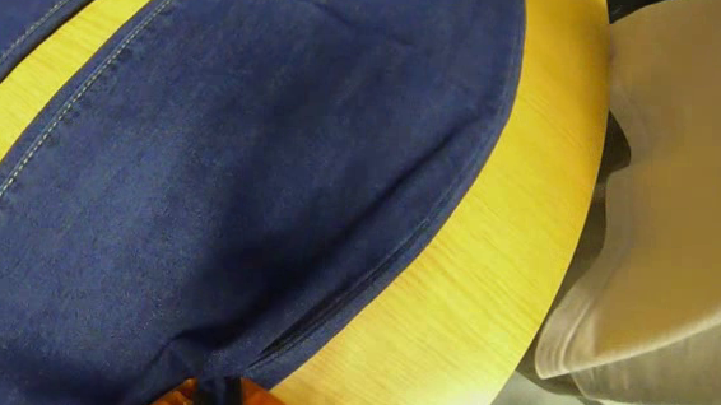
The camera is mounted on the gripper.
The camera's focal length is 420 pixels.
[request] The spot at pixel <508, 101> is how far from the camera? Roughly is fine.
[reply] 20 cm
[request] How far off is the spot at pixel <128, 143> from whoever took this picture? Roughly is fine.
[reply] 14 cm
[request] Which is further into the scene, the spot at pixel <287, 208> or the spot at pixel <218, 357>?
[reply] the spot at pixel <287, 208>
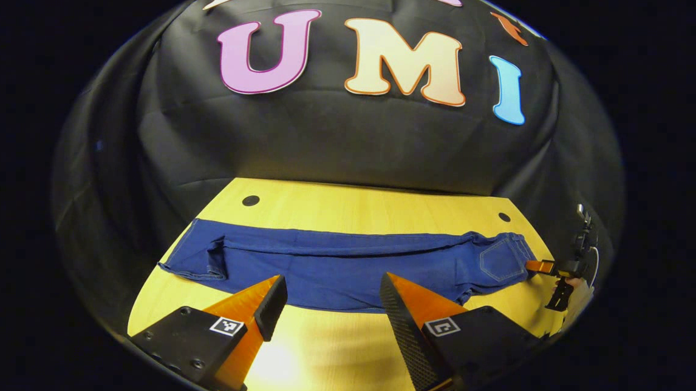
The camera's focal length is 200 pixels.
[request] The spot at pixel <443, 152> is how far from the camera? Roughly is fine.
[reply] 50 cm
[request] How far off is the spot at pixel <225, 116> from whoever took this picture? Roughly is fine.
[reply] 43 cm
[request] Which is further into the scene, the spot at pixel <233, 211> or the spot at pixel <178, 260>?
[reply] the spot at pixel <233, 211>
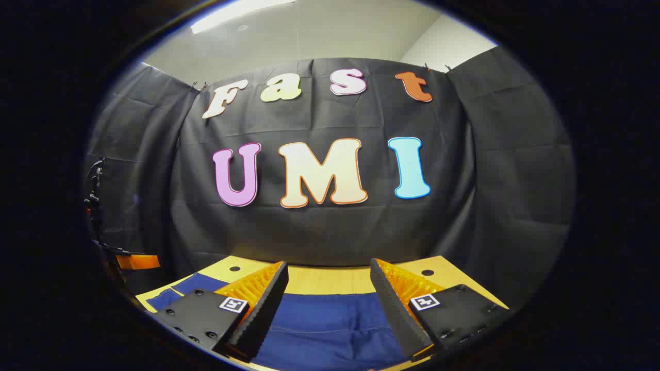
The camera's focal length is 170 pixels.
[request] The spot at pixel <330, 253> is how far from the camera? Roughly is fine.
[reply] 70 cm
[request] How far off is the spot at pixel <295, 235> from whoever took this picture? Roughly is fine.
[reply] 70 cm
